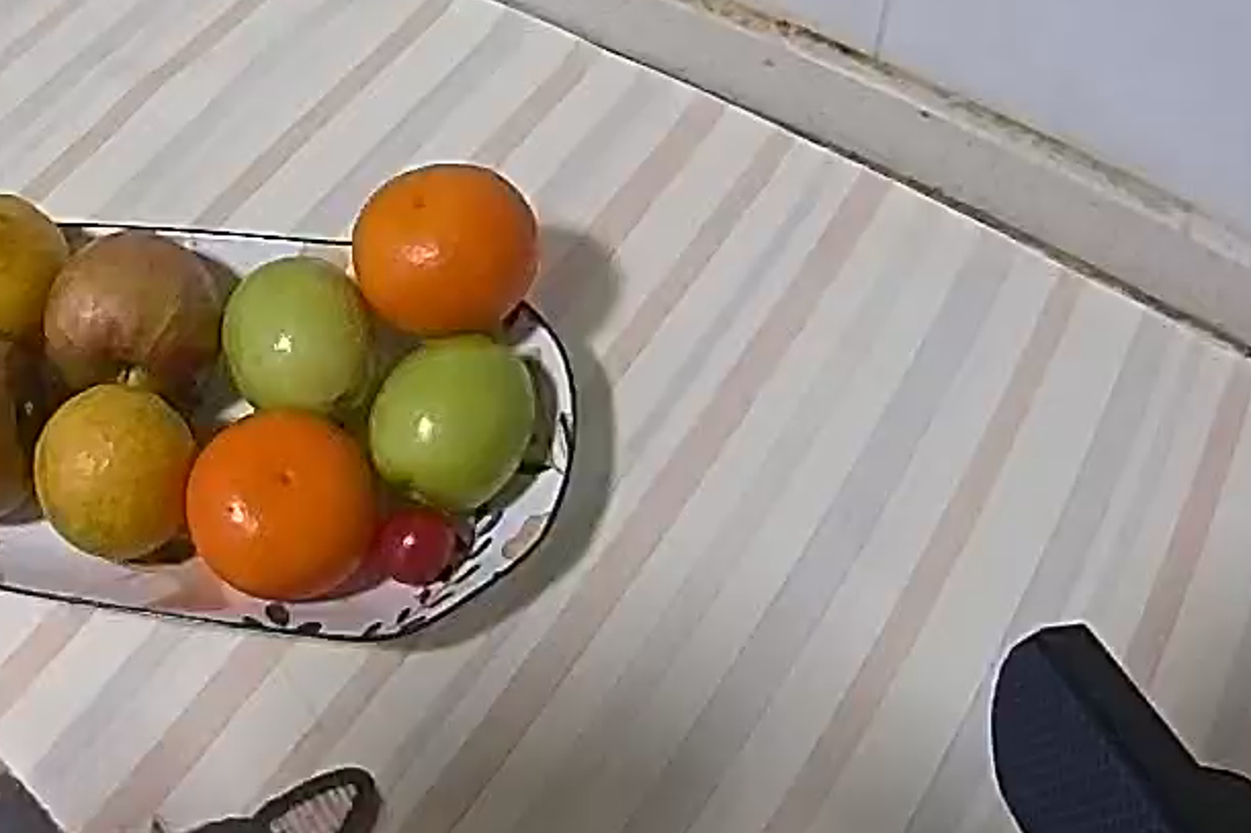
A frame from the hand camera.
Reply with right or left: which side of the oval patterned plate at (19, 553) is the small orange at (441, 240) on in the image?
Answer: Right.
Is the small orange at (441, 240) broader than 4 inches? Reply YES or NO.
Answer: NO.
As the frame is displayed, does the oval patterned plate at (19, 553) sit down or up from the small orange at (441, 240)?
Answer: Down.
